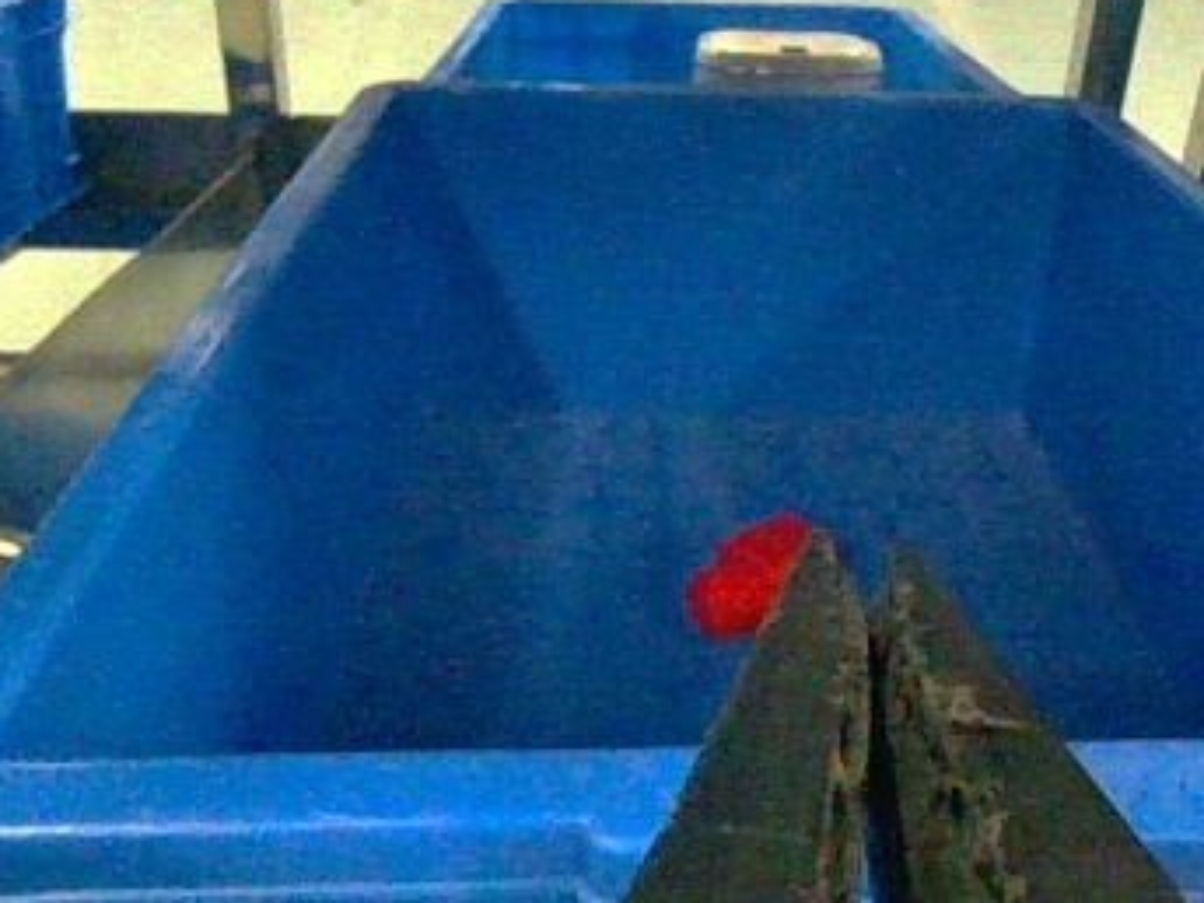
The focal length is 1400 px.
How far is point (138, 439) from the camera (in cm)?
33.2
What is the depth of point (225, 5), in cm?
104.2
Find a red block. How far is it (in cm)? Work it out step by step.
Position in the image: (750, 572)
Endpoints: (708, 636), (771, 515)
Apparent size = √((771 − 708)² + (636 − 515)²) = 136 px
Physical size ≈ 5.6 cm
Depth = focal length × physical size / apparent size = 1400 × 5.6 / 136 = 57.6 cm
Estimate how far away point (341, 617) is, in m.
0.513
